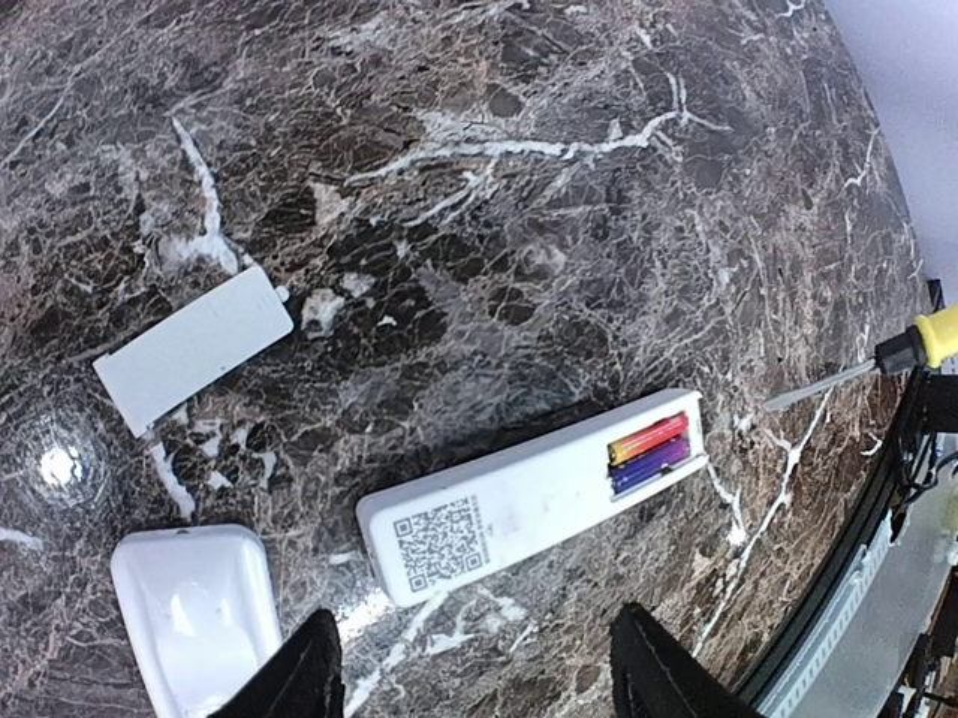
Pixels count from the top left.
[request] sideways offset the yellow screwdriver vs gripper
A) 6 in to the right
B) 6 in to the left
[reply] A) 6 in to the right
